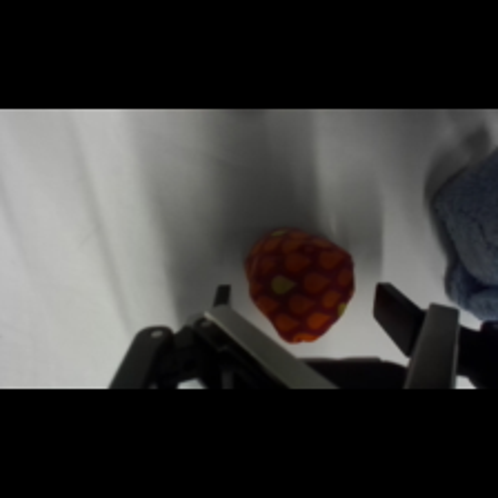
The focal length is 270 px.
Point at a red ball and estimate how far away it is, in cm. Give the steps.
Position in the image: (301, 285)
Edge pixels: (259, 240), (336, 317)
Size in pixels = sqrt((336 - 259)^2 + (317 - 240)^2) = 109 px
True size ≈ 6.8 cm
Depth = focal length * true size / size in pixels = 270 * 6.8 / 109 = 16.8 cm
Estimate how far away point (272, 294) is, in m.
0.16
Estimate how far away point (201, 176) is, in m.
0.18
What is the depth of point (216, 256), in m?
0.19
